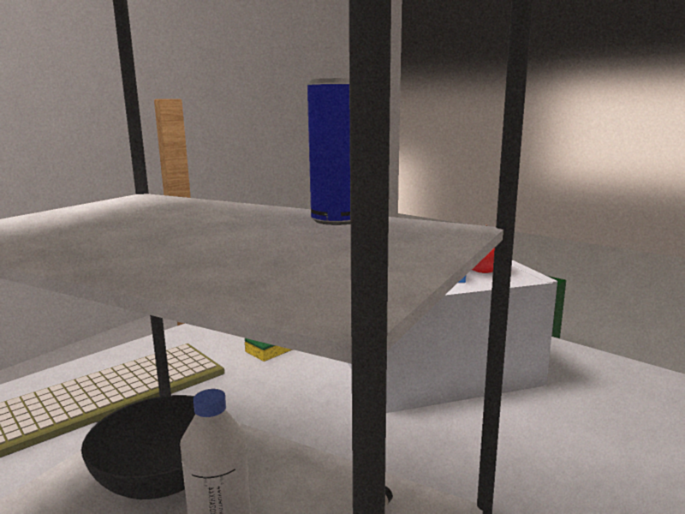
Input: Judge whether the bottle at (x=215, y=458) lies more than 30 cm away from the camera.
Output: Yes.
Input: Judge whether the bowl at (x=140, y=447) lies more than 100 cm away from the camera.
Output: No.
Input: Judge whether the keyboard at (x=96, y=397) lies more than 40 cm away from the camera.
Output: Yes.
